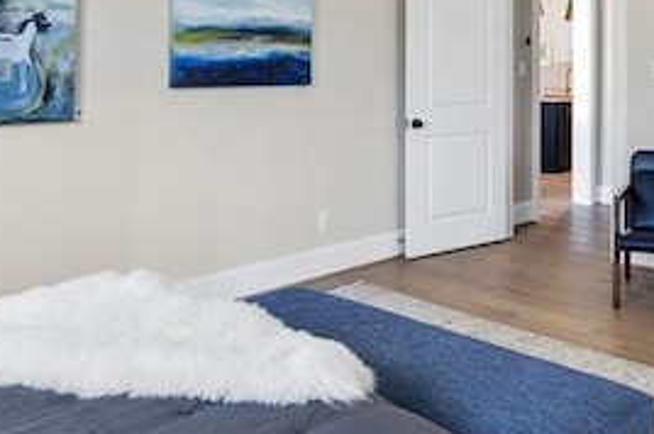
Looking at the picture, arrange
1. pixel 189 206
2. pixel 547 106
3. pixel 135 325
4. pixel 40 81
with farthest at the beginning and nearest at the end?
pixel 547 106, pixel 189 206, pixel 40 81, pixel 135 325

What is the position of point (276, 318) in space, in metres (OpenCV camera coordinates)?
(-0.13, 0.27, 2.22)

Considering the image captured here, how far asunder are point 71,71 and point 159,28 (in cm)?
50

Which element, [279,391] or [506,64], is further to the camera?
[506,64]

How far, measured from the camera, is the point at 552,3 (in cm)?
1000

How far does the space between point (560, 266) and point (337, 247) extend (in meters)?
1.43

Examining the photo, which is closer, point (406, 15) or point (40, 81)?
point (40, 81)

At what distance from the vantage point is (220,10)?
3992mm

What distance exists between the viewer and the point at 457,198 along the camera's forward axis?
5102 mm

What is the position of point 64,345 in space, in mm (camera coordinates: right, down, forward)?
(-566, 267, 1808)

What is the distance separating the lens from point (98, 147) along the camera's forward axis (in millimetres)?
3738

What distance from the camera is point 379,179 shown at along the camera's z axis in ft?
16.2

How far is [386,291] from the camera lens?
4.31 m

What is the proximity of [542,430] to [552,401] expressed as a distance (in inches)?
4.5

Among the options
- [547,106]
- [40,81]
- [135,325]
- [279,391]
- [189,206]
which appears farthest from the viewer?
[547,106]

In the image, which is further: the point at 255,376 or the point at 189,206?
the point at 189,206

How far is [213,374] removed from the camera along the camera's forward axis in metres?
1.70

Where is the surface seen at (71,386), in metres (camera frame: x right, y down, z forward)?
(-0.52, 0.34, 1.72)

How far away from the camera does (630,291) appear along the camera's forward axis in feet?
13.6

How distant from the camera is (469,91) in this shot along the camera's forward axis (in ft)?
16.5

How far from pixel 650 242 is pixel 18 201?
307 centimetres

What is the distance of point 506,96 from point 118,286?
12.1 feet

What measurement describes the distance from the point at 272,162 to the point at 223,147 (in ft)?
1.10
